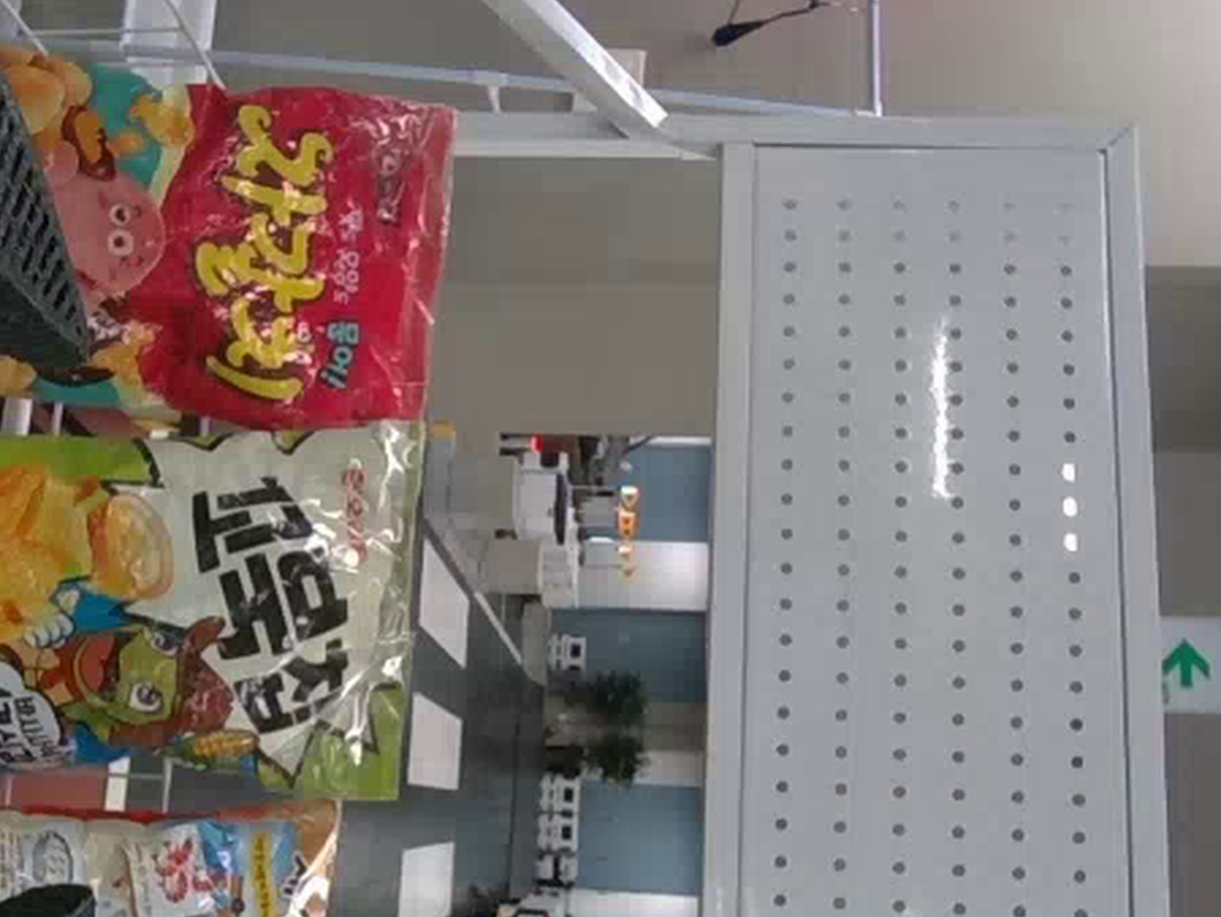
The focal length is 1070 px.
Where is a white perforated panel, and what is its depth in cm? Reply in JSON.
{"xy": [934, 709], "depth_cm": 45.5}
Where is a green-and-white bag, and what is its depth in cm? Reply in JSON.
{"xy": [147, 614], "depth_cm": 42.8}
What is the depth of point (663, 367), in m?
2.128
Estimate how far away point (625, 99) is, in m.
0.481
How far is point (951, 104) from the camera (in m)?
1.740
